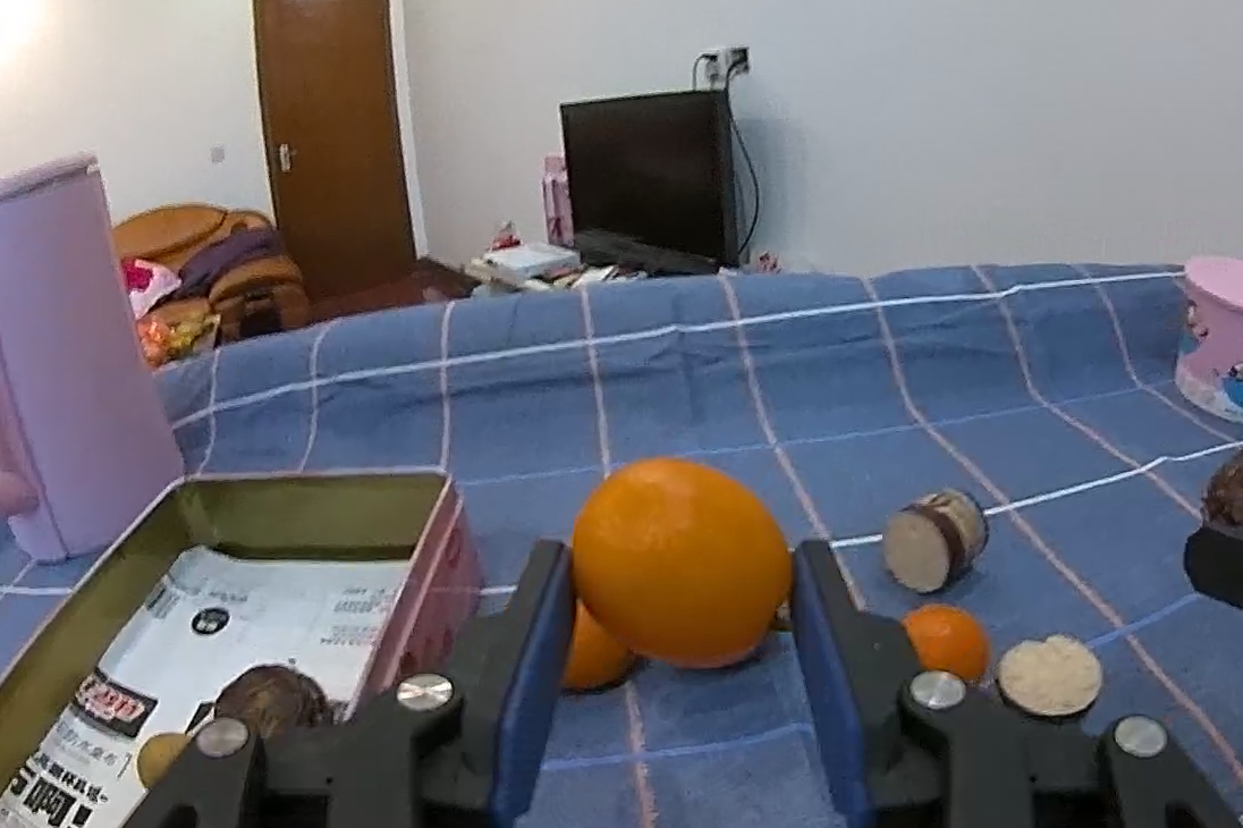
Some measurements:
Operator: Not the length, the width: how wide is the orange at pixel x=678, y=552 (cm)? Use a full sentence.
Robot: The orange at pixel x=678, y=552 is roughly 3.6 cm across.
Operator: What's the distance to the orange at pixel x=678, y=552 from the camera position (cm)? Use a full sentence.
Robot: The depth of the orange at pixel x=678, y=552 is 10.5 cm.
